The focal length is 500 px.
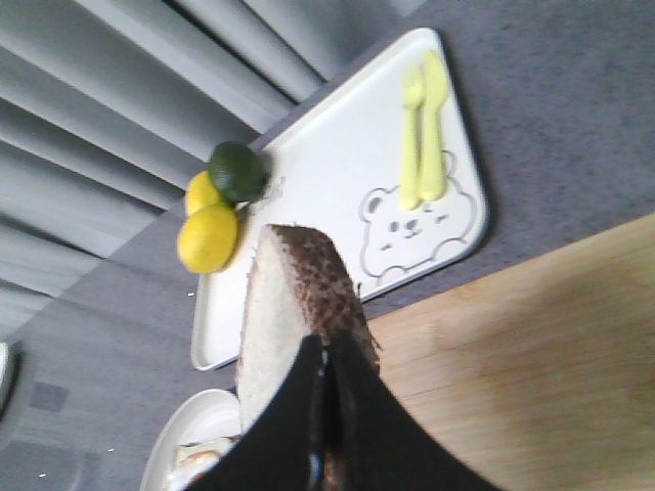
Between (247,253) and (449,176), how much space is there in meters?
0.272

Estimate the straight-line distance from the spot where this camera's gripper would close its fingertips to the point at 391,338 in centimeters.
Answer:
25.9

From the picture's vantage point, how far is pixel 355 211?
1.573ft

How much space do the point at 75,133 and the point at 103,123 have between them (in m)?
0.040

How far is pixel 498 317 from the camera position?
1.031 feet

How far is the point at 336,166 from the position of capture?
1.741 feet

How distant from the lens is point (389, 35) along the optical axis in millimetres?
565

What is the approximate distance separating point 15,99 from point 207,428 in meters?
0.477

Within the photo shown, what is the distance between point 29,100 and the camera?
25.62 inches

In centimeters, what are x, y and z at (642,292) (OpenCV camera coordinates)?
(16.4, 3.0, 26.3)

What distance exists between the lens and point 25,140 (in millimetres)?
699

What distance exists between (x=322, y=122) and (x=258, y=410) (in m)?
0.440

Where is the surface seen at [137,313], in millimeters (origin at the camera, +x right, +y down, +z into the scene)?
(-275, 118, 748)

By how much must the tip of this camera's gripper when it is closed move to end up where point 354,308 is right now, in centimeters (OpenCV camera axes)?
(0.5, -1.2, 1.5)

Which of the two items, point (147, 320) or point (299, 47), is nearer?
point (299, 47)

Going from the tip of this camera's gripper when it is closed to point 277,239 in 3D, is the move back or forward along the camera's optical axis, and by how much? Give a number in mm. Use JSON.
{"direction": "forward", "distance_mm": 42}

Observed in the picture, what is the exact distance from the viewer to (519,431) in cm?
28.0

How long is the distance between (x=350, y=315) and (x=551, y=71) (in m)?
0.336

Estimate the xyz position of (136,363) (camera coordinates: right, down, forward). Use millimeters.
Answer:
(-253, 175, 685)

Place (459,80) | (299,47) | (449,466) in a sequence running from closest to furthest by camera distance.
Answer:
(449,466)
(459,80)
(299,47)

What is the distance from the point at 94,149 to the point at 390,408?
0.773 metres

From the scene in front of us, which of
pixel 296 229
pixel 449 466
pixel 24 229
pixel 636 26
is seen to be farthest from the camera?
pixel 24 229

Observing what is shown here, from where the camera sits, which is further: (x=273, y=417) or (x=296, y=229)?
(x=296, y=229)

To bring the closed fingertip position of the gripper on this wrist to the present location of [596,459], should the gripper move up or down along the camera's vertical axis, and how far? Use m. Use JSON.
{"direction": "down", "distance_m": 0.079}

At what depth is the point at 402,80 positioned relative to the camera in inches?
19.90

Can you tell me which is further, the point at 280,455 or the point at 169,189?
the point at 169,189

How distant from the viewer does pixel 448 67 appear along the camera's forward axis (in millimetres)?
470
